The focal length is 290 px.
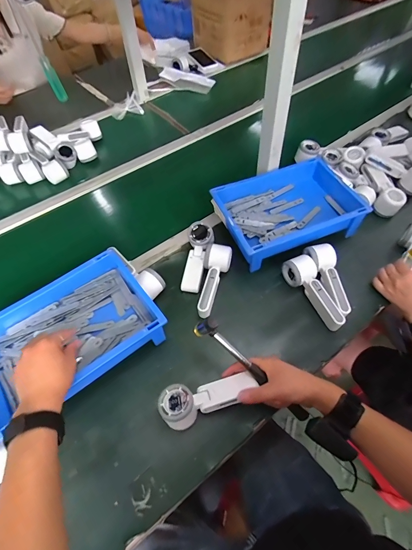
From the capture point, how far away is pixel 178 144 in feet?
3.41

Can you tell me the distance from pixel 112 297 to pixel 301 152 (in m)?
0.69

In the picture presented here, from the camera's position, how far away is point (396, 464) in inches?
15.86

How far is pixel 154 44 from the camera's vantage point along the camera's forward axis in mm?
1496

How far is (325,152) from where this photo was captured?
0.85 m

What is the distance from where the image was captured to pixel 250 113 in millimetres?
903

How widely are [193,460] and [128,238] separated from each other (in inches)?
34.42

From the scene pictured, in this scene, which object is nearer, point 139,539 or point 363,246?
point 139,539

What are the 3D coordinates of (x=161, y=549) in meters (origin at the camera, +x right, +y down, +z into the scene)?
(-0.082, 0.502, 0.533)

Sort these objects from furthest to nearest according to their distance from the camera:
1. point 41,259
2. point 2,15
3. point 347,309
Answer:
point 2,15
point 41,259
point 347,309

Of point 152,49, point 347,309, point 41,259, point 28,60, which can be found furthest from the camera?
point 152,49

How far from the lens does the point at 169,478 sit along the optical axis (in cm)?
47.3

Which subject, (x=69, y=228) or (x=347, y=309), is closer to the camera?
(x=347, y=309)

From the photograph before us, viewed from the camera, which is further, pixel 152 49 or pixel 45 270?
pixel 152 49

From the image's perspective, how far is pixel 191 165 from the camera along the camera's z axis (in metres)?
1.07

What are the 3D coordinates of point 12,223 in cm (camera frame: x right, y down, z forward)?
(-57.4, -15.3, 86.6)

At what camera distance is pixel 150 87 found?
1.22m

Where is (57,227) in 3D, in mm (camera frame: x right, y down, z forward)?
(-529, -168, 1037)

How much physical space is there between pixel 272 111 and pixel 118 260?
0.46 m

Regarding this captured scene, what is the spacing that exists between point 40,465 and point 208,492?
0.65 metres

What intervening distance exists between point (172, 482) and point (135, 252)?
0.87m

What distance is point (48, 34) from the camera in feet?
4.26

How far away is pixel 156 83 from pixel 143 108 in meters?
0.18
